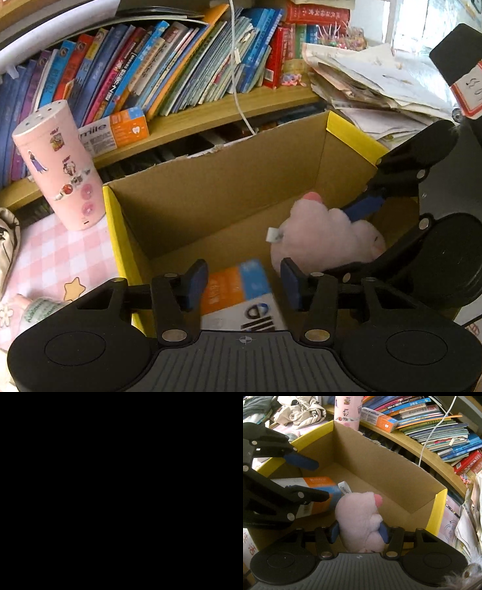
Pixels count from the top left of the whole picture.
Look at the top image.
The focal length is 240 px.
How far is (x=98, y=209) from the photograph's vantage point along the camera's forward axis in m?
0.297

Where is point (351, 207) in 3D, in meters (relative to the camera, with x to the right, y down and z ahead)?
(0.095, 0.009, 0.196)

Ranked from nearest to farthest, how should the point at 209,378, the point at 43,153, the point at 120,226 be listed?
1. the point at 209,378
2. the point at 120,226
3. the point at 43,153

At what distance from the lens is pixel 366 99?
322 millimetres

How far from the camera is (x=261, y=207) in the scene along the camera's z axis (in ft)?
0.974

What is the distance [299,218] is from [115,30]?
38.4cm

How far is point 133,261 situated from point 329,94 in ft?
1.423

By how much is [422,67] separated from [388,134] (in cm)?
101.3

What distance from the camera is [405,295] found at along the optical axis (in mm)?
71

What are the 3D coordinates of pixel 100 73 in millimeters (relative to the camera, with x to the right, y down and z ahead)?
(-230, -201, 315)

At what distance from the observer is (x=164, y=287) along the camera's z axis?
0.286 ft

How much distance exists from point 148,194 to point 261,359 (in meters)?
0.176

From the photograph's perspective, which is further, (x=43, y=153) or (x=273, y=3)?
(x=273, y=3)

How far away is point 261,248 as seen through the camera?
10.57 inches

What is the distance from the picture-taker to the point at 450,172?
0.104 metres

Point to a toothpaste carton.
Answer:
(243, 292)

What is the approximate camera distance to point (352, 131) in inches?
9.02

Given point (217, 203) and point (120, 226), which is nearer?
point (120, 226)
